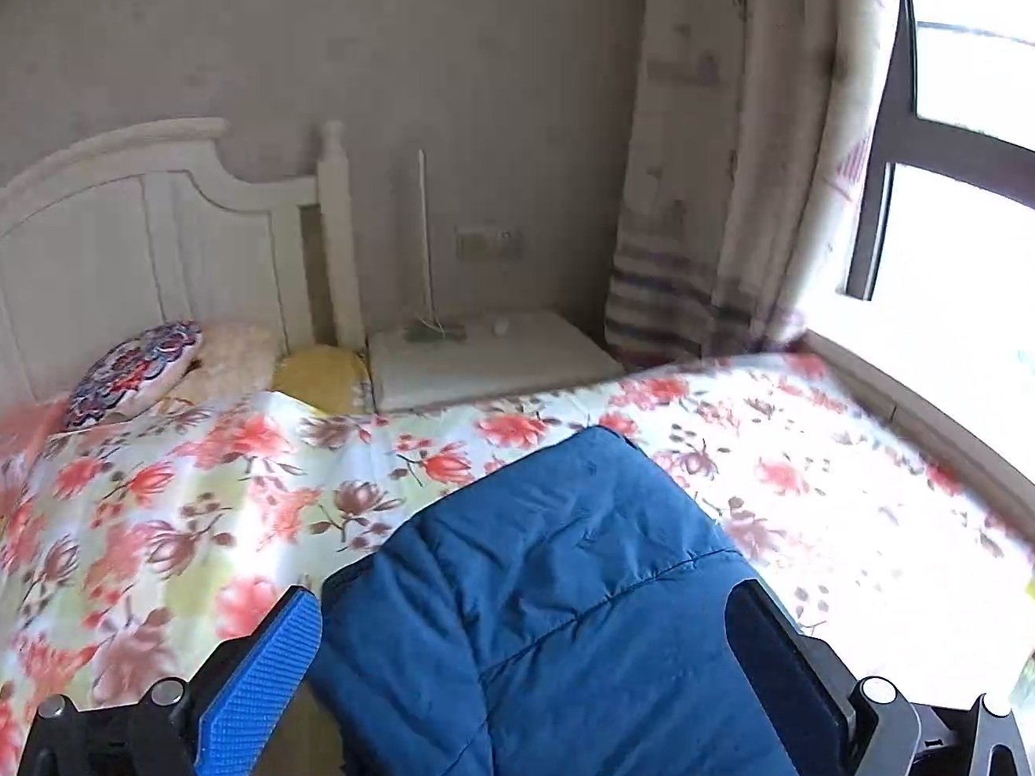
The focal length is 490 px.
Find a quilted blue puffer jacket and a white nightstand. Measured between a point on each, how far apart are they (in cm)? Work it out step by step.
Quilted blue puffer jacket: at (528, 674), depth ~ 18.6 cm
White nightstand: at (532, 352), depth ~ 108.9 cm
Gap across the image ~ 32.4 cm
Depth gap = 108.9 - 18.6 = 90.3 cm
Straight-line distance = sqrt(gap across the image**2 + depth gap**2) = sqrt(32.4**2 + 90.3**2) = 95.9 cm
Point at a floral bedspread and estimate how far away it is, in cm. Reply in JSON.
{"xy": [153, 539], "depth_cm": 30.4}
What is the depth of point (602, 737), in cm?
16.8
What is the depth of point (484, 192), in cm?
109.4
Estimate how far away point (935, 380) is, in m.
0.587
